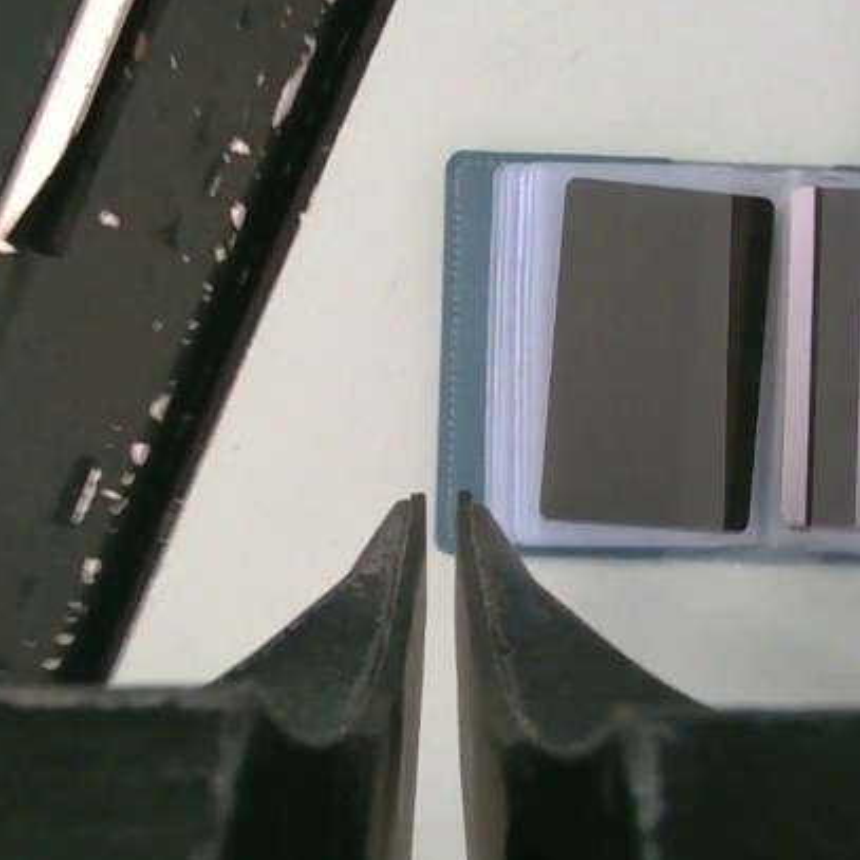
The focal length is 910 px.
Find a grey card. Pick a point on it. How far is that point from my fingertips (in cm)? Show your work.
Where the fingertips would meet: at (437, 520), depth ≈ 14.9 cm
Grey card: at (666, 246), depth ≈ 22.9 cm
Forward = object depth − fingertip depth = 22.9 − 14.9 = 8.0 cm
Right of the fingertips ≈ 5.7 cm
Down from the fingertips ≈ -6.0 cm
Distance = √(forward² + right² + down²) = √(8.0² + 5.7² + (-6.0)²) = 11.5 cm
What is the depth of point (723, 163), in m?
0.239
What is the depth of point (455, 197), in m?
0.236
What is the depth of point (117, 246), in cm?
23.6
